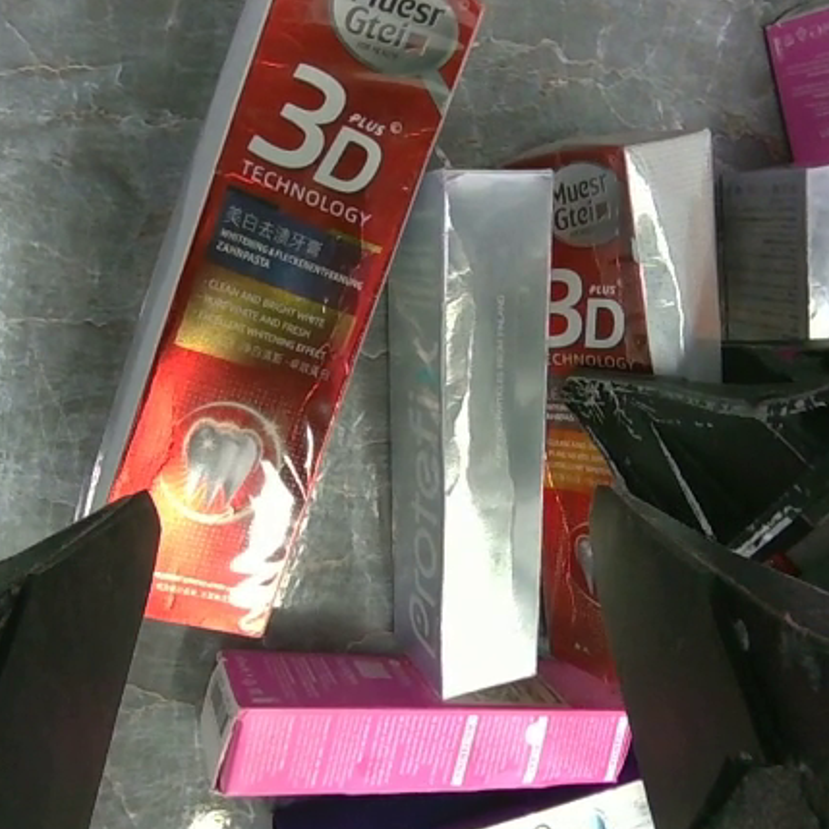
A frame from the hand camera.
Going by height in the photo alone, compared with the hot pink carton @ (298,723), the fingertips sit higher.
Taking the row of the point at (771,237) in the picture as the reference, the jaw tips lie below it.
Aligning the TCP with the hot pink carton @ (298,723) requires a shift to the left.
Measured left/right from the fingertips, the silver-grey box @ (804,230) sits 0.15 metres to the right.
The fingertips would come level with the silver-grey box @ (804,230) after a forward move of 0.14 metres.
